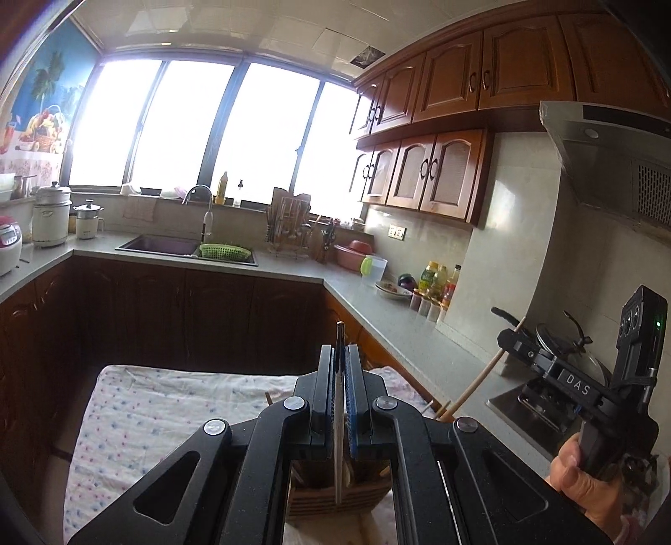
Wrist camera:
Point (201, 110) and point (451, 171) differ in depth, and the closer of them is point (451, 171).
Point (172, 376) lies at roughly 48 centimeters from the camera.
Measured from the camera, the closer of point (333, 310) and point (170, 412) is point (170, 412).
